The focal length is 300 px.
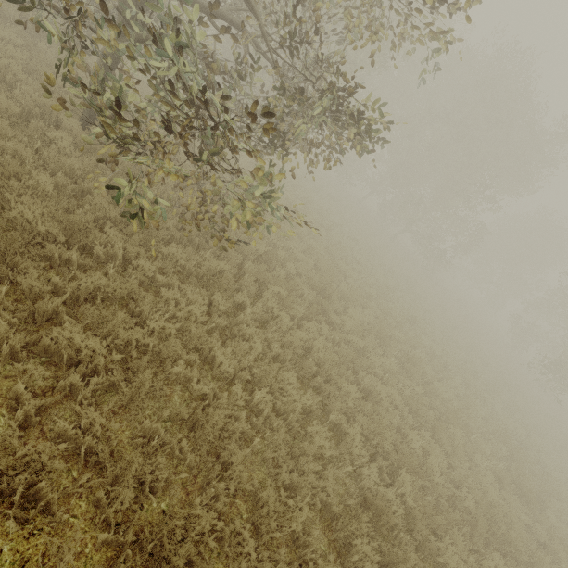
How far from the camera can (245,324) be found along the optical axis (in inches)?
245

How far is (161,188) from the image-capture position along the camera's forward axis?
8149 mm

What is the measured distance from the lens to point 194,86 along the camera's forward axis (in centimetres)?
426

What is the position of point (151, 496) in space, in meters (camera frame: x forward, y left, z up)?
(3.27, 1.47, -2.36)

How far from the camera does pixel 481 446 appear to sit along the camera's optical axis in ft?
31.2

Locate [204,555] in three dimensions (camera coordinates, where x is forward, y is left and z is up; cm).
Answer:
(342, 93, -316)

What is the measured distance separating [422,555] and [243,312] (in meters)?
5.45

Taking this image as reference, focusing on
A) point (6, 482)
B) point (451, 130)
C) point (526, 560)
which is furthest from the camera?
point (451, 130)

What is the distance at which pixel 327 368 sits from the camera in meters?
7.03

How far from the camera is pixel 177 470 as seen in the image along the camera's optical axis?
152 inches

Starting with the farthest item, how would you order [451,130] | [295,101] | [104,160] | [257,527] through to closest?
[451,130] > [295,101] > [104,160] > [257,527]

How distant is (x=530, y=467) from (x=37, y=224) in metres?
16.1

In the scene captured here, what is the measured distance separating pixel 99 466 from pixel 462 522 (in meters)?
7.24

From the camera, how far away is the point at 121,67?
15.7 ft

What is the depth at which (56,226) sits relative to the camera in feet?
15.9

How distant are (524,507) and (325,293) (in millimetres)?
8151

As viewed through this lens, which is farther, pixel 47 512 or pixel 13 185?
pixel 13 185

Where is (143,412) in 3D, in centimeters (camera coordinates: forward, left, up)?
(410, 196, -179)

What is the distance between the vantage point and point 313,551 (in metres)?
4.03

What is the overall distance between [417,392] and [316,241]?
25.5ft

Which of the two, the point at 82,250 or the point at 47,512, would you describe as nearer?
the point at 47,512

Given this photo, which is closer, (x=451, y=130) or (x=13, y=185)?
(x=13, y=185)
